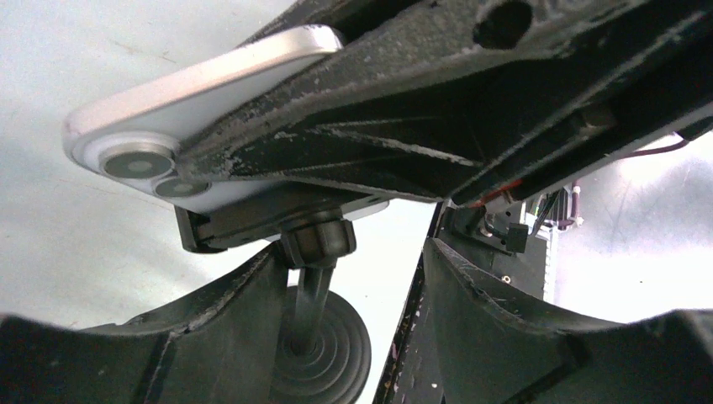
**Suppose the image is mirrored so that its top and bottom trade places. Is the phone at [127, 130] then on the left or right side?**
left

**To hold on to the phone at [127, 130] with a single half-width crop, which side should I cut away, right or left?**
right

